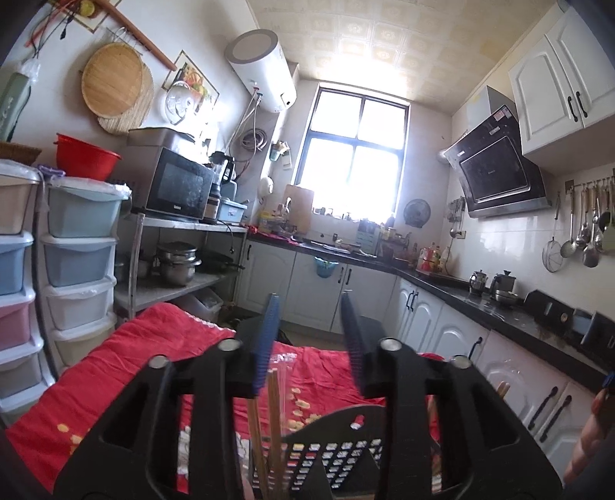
What's the camera's distance to pixel 248,185? That's 7.0 feet.
dist pixel 218,214 to pixel 248,185? Just about 2.5 feet.
Depth ordering question: pixel 191,264 in front of pixel 391,333 relative to the camera? Reply YES or NO. YES.
Report the depth value at pixel 218,214. Maybe 4.8 feet.
Need depth of pixel 494,284 from the camera. Roughly 3.3 feet from the viewpoint.
Pixel 375,162: less than 20 feet from camera? Reply YES or NO. YES.
Depth of pixel 318,77 from the viewer? I'd estimate 7.6 feet.
